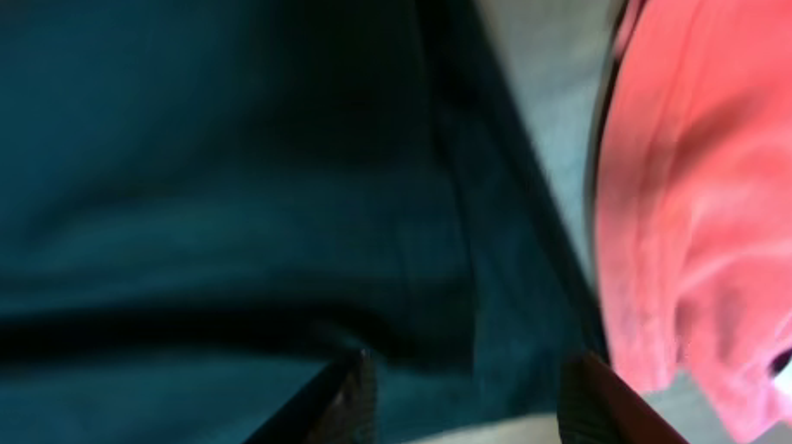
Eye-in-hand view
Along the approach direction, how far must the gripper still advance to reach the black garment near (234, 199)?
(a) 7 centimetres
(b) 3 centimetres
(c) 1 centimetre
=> (a) 7 centimetres
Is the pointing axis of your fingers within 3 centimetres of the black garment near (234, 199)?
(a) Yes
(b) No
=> (b) No
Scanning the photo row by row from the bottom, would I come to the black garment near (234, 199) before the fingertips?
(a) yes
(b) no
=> (b) no
